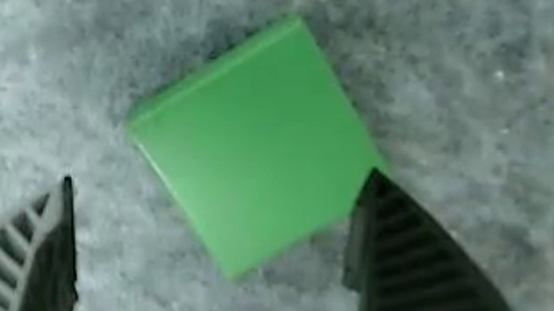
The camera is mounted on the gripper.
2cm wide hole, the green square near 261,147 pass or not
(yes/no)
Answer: No
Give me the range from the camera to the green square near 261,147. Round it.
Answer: 14cm or so.
